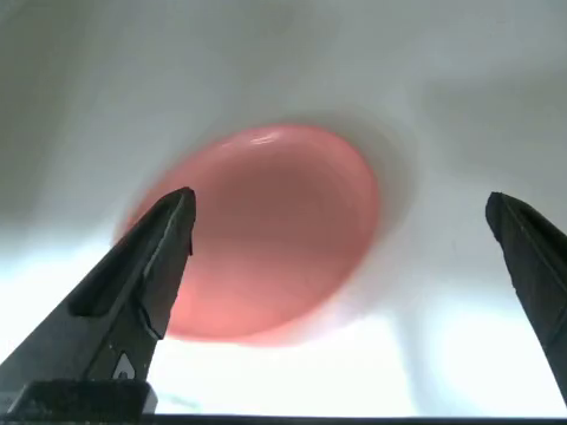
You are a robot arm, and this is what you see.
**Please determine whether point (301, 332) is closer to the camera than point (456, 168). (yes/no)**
yes

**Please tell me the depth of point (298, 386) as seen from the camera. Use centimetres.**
20.8

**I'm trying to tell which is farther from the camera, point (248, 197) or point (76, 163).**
point (76, 163)

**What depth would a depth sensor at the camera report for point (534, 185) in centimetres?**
23.6

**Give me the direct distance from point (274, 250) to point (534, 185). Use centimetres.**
17.4

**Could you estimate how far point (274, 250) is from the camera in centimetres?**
25.6

